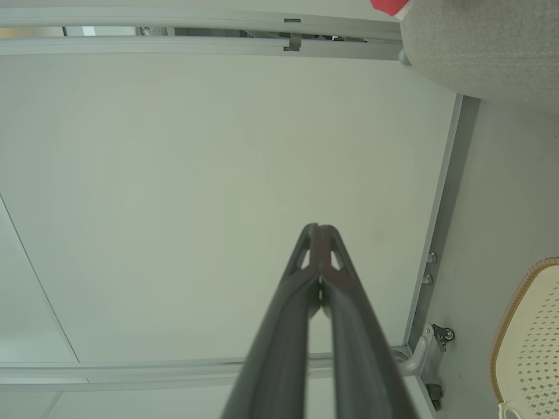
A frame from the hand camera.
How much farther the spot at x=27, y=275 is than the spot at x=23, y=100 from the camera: 20.3cm.
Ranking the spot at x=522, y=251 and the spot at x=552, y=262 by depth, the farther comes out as the spot at x=522, y=251.
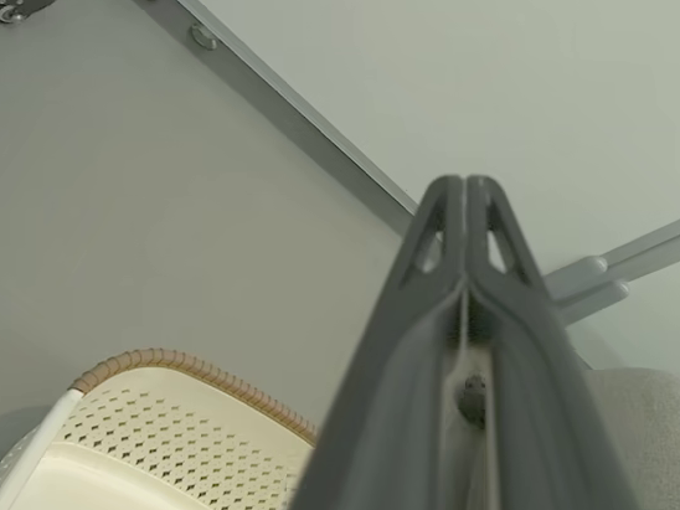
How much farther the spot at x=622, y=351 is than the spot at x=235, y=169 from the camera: 25.2cm.
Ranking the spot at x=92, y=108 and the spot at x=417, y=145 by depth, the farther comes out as the spot at x=417, y=145.
